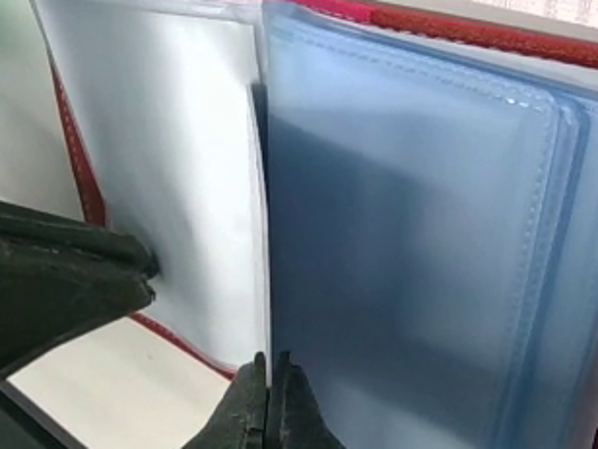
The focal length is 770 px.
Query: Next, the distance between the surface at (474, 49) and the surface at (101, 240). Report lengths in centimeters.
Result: 11.3 centimeters.
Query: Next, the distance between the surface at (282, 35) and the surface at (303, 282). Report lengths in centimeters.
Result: 5.3 centimeters.
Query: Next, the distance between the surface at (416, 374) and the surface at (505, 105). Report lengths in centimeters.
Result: 6.1 centimeters.
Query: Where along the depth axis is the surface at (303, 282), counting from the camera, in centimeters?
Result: 16.4 centimeters.
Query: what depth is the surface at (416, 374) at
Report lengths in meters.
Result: 0.150 meters.
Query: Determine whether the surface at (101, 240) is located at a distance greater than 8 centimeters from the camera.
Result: Yes.
